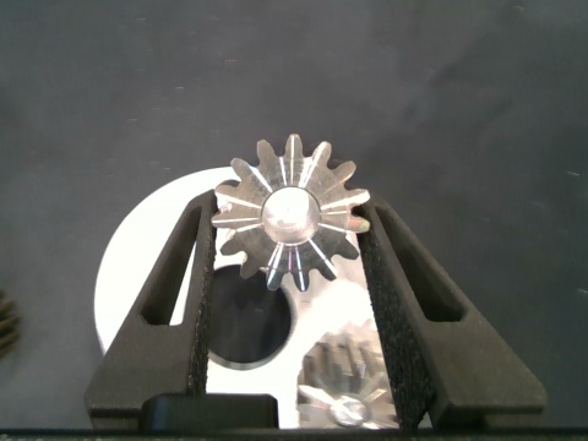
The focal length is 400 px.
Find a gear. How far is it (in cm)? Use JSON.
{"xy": [289, 219], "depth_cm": 10.6}
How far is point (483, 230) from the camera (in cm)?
17.2
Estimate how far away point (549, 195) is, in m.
0.168
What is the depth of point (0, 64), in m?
0.191
